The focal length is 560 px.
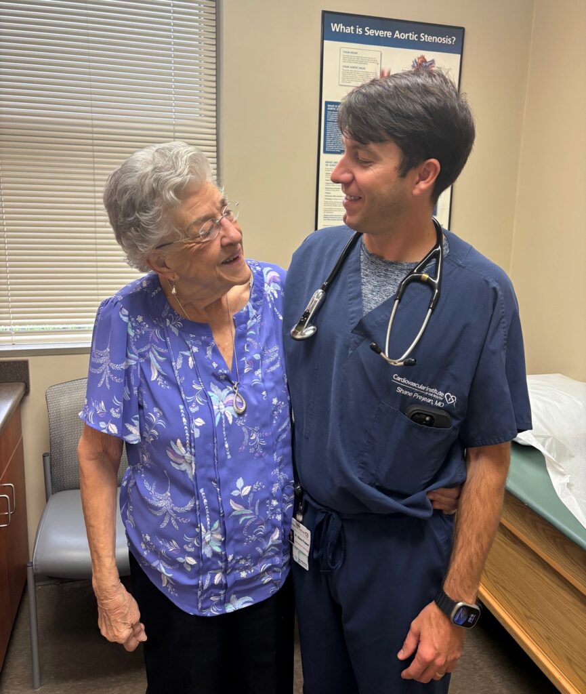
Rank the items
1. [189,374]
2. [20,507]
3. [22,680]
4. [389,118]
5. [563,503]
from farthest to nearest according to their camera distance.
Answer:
[20,507]
[22,680]
[563,503]
[189,374]
[389,118]

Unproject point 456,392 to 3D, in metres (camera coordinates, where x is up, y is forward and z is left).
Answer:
(-0.08, 1.04, -0.30)

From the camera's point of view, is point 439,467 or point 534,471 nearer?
point 439,467

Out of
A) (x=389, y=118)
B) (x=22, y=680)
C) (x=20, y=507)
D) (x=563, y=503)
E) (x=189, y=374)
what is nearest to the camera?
(x=389, y=118)

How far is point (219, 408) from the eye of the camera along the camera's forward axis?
113cm

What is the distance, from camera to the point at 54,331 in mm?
2451

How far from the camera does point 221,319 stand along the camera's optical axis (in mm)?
1226

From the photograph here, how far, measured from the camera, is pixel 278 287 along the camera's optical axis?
4.25ft

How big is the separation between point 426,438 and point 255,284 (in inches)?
20.0

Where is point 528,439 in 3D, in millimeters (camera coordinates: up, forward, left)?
(-308, 1878, -783)

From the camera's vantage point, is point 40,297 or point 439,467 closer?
point 439,467

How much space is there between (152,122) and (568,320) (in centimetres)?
196

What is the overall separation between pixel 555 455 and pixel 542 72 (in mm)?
1761

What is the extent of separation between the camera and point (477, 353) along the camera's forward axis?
1.03 metres

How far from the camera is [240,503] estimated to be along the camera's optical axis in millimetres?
1141

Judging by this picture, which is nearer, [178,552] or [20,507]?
[178,552]

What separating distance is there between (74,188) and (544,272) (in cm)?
208

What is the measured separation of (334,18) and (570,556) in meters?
2.22

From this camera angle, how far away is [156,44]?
2330mm

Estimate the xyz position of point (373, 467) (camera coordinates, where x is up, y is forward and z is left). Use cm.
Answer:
(-24, 110, -16)

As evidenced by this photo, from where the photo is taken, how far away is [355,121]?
0.99m

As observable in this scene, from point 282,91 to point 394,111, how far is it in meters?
1.62

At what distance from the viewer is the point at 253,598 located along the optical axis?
1.21 metres
